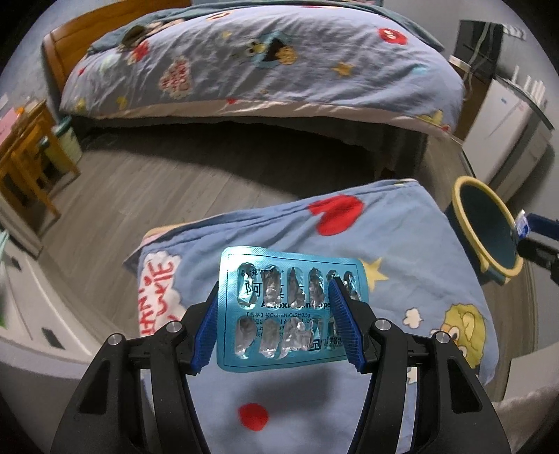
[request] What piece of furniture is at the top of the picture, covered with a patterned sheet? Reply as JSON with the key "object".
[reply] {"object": "bed"}
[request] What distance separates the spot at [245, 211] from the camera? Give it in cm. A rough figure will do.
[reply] approximately 30 cm
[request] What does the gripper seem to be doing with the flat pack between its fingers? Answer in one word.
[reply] Grasping
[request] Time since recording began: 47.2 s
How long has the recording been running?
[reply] 47.2 seconds
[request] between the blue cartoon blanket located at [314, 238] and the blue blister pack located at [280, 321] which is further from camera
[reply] the blue cartoon blanket
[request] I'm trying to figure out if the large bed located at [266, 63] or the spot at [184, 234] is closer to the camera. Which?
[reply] the spot at [184, 234]
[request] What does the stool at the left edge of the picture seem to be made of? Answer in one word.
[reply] Wood
